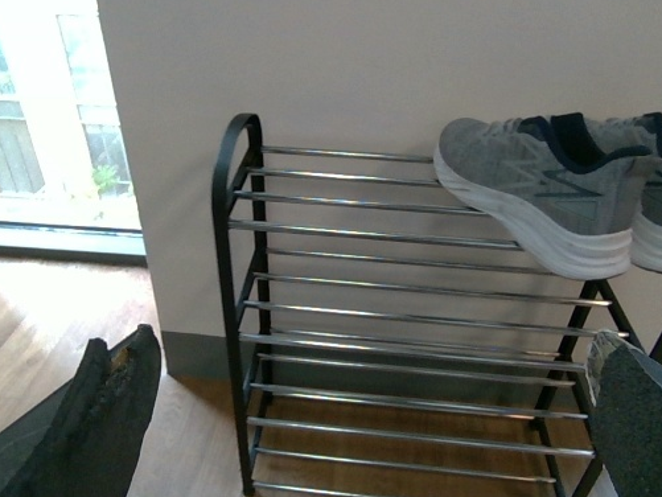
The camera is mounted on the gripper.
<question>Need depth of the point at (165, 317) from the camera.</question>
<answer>The depth is 86.8cm.</answer>
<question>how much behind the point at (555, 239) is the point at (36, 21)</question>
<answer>Estimated 66.4cm.</answer>
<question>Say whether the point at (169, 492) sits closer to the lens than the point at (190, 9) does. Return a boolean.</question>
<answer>False</answer>
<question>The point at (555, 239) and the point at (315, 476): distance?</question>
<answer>Looks like 55.7cm.</answer>
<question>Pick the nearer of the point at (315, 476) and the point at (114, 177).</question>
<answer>The point at (315, 476) is closer.</answer>
